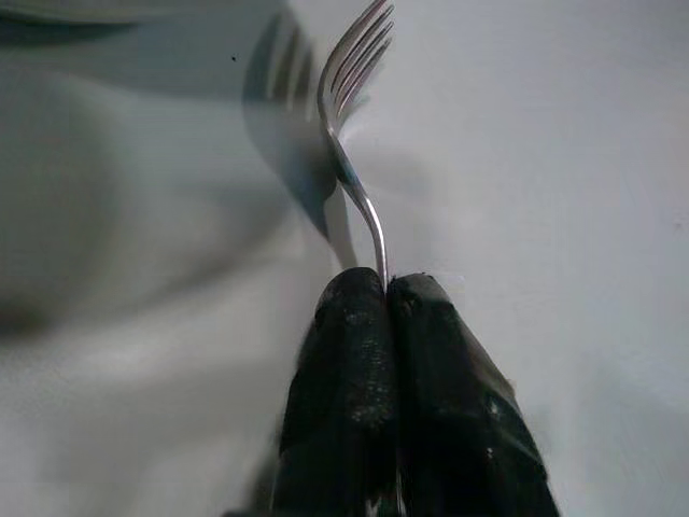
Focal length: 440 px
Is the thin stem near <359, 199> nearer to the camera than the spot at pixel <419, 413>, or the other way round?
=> The spot at pixel <419, 413>
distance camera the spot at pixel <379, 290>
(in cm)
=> About 8.3 centimeters
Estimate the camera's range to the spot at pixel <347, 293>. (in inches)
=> About 3.1 inches
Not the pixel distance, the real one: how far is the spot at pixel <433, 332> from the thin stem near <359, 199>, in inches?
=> About 1.8 inches
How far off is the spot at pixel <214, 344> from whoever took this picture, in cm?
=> About 9.8 centimeters
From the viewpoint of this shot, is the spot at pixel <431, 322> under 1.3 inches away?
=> No
